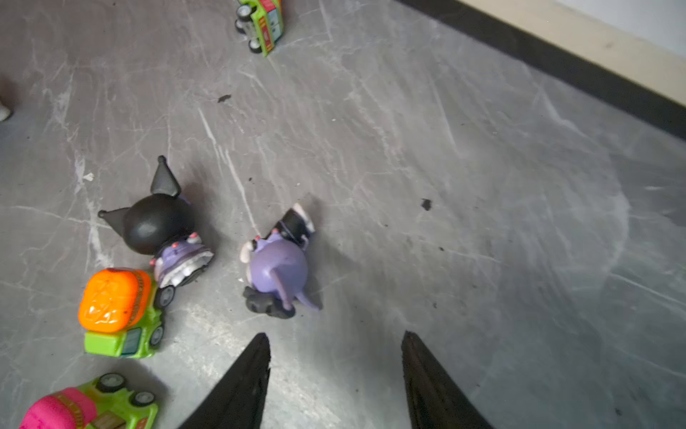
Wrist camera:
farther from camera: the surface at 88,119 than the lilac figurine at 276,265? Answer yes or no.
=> Yes.
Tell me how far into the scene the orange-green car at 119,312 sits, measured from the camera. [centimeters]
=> 12.3cm.
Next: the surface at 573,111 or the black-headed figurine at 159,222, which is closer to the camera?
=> The black-headed figurine at 159,222.
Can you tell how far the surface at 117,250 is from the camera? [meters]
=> 0.165m.
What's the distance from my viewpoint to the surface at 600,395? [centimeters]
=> 13.6cm.
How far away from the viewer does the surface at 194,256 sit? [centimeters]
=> 13.9cm.
